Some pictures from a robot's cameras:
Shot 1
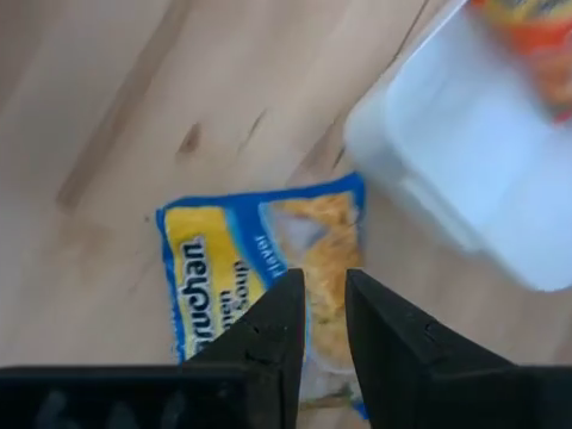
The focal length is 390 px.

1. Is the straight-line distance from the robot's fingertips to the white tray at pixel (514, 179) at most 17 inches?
Yep
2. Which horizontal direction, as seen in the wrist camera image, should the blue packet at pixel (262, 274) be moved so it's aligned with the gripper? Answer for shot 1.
Right
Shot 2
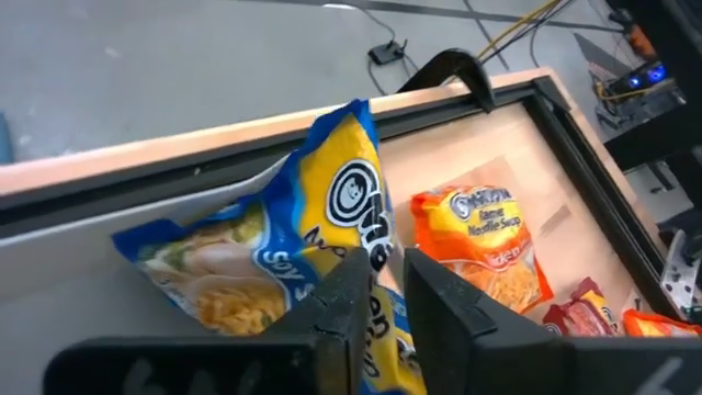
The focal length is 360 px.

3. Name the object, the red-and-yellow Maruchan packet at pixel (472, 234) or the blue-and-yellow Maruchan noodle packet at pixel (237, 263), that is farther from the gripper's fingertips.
The red-and-yellow Maruchan packet
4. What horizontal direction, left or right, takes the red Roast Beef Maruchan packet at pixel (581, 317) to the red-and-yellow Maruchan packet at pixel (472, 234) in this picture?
Left
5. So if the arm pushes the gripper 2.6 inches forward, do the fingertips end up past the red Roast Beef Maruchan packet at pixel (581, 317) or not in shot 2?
Nope
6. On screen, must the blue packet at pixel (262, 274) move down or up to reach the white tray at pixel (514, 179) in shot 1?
Up
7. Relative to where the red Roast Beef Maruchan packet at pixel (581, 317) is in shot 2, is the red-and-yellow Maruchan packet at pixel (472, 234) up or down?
Up
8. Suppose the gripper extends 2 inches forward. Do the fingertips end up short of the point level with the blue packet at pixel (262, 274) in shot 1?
Yep
